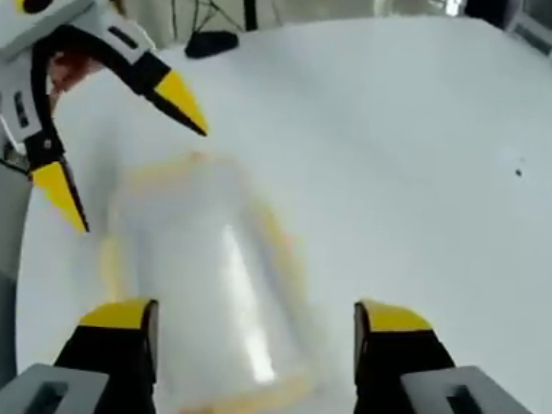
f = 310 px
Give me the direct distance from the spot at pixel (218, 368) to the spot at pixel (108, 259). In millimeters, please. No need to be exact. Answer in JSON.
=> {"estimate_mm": 140}
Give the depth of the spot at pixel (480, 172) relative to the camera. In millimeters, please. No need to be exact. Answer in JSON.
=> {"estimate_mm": 306}
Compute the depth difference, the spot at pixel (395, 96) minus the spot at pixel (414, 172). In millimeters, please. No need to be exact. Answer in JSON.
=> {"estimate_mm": 86}
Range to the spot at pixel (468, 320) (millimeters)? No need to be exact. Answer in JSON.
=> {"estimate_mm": 210}
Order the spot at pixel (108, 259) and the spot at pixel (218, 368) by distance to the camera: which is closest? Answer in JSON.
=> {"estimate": "spot at pixel (218, 368)"}
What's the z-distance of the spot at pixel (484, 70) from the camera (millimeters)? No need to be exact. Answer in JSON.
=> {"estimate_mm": 468}
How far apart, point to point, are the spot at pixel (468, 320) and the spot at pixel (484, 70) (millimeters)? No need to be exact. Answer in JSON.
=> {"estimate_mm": 510}
